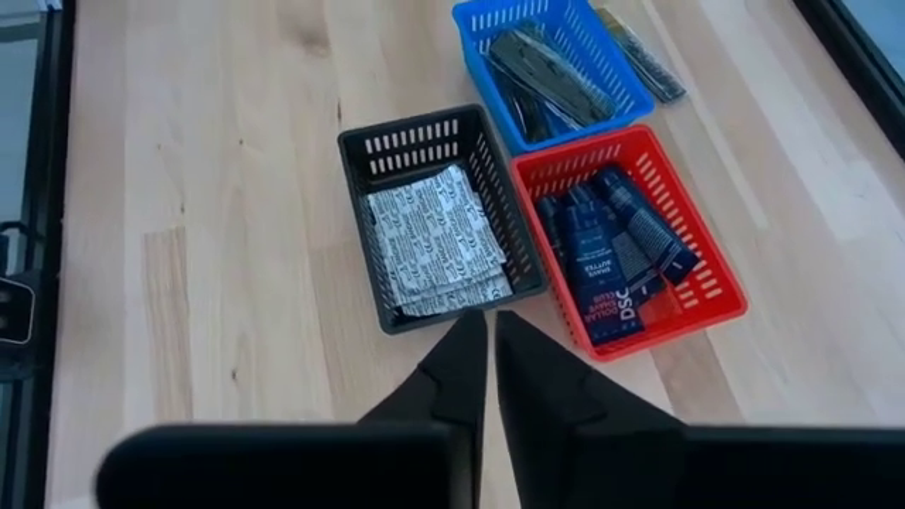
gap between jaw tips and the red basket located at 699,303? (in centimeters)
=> Roughly 27.6 cm.
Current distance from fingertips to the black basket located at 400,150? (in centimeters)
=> My estimate: 27.6 cm.
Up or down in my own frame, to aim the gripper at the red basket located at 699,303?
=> Move the gripper down.
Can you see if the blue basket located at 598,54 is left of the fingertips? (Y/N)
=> N.
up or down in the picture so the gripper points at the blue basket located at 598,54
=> Up in the wrist-cam view.
